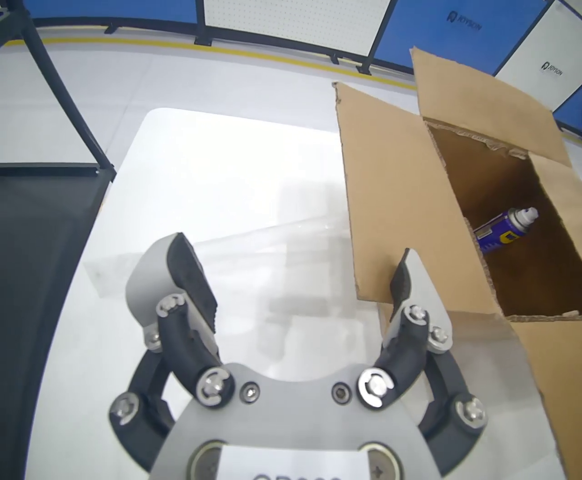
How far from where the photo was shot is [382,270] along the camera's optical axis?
0.435 feet

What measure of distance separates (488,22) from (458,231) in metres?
2.958

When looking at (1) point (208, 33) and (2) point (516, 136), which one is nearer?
(2) point (516, 136)

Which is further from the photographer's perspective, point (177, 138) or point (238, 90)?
point (238, 90)

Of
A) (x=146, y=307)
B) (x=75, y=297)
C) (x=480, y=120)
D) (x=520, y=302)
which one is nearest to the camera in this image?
(x=146, y=307)

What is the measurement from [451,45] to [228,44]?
6.791 feet

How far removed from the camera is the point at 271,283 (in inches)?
11.27

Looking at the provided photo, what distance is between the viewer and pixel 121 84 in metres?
1.326

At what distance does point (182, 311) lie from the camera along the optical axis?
0.075 metres

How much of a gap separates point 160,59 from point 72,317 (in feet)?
6.829

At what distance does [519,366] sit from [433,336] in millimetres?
392

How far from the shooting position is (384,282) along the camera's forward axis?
0.129m

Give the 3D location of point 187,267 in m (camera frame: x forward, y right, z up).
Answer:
(0.097, -0.049, -0.012)

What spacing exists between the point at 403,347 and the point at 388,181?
0.142 m

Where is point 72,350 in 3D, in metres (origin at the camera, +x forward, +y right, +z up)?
(0.209, -0.234, -0.116)

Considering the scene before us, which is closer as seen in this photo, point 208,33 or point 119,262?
point 119,262

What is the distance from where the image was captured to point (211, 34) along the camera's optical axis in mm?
1698

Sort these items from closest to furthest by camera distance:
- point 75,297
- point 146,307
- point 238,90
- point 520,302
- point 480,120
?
point 146,307 < point 75,297 < point 480,120 < point 520,302 < point 238,90

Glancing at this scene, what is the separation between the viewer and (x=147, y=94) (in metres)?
1.334

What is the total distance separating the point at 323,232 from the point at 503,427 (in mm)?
359

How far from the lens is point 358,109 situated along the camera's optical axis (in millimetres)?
203

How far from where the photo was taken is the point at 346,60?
200.4cm

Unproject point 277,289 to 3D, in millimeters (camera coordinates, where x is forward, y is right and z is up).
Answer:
(284, -25, -64)
